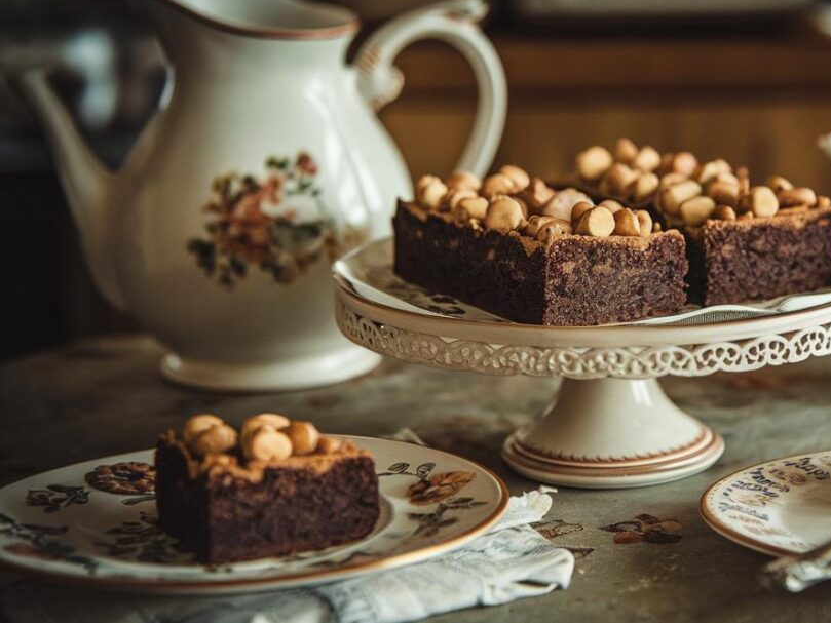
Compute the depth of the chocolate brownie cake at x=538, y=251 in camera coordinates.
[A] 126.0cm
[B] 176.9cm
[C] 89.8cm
[C] 89.8cm
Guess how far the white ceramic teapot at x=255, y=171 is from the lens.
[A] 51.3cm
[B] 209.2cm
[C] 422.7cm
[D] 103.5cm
[D] 103.5cm
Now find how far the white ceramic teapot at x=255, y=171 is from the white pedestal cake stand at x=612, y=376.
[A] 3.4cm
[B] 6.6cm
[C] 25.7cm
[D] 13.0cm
[C] 25.7cm
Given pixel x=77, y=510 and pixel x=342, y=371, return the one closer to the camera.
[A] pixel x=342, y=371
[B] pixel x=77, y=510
[B] pixel x=77, y=510
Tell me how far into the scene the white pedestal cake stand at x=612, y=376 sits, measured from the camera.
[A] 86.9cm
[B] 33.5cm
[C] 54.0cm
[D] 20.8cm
[A] 86.9cm
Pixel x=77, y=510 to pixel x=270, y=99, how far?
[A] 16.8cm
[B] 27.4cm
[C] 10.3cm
[B] 27.4cm
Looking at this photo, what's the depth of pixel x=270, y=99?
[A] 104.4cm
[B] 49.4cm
[A] 104.4cm
